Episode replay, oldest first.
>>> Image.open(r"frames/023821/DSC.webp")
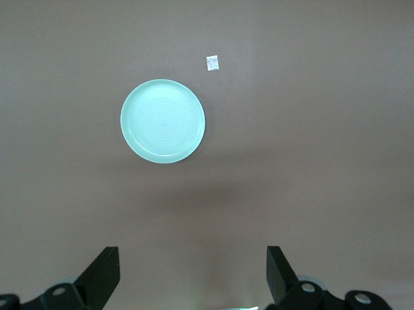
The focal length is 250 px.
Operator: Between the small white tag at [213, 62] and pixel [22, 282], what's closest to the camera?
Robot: For the small white tag at [213, 62] versus pixel [22, 282], closer to the camera is the small white tag at [213, 62].
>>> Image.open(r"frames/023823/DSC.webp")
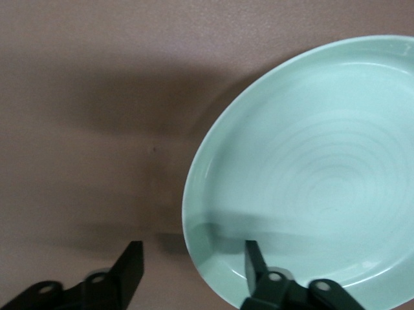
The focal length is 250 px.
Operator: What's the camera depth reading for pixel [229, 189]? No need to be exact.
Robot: From the viewpoint of this photo, pixel [229, 189] is 150 millimeters away.
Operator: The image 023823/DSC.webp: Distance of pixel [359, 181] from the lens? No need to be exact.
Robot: The camera's distance to pixel [359, 181] comes out to 153 millimeters.
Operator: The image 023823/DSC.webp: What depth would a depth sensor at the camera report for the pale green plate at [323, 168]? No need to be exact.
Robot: The pale green plate at [323, 168] sits 149 millimeters from the camera.
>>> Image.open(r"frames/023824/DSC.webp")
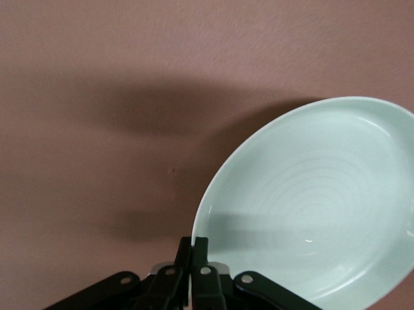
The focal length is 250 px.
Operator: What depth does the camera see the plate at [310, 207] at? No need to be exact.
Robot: Looking through the camera, the plate at [310, 207] is about 185 millimeters away.
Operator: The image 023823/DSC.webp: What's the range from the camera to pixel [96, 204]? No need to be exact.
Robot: Relative to the camera, pixel [96, 204] sits at a depth of 151 millimeters.
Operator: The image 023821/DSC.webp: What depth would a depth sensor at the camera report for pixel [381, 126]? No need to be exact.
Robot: The distance from the camera to pixel [381, 126] is 588 millimeters.
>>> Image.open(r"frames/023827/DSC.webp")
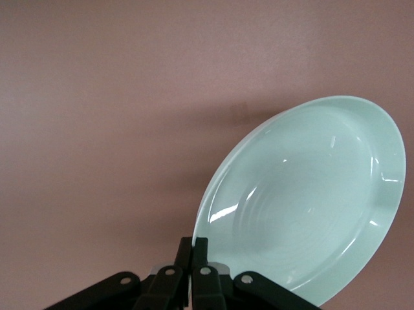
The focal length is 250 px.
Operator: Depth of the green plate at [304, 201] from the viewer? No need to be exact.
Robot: The camera depth at the green plate at [304, 201] is 184 millimeters.
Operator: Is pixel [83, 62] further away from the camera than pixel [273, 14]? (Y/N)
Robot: Y
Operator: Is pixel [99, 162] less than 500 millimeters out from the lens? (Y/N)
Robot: Y
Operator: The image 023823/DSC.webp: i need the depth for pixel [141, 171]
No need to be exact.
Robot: Pixel [141, 171] appears at a camera distance of 145 millimeters.
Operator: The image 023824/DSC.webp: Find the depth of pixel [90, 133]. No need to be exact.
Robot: Along the camera's viewing axis, pixel [90, 133] is 165 millimeters out.
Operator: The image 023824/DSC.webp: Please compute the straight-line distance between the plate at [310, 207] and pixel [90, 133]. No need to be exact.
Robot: The straight-line distance between the plate at [310, 207] and pixel [90, 133] is 163 millimeters.
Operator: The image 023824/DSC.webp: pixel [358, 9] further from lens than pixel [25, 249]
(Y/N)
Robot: N
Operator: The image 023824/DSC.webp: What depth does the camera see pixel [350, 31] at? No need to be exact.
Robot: Relative to the camera, pixel [350, 31] sits at a depth of 150 millimeters.
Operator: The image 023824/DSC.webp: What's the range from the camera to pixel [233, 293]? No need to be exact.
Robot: Pixel [233, 293] has a depth from the camera of 108 millimeters.
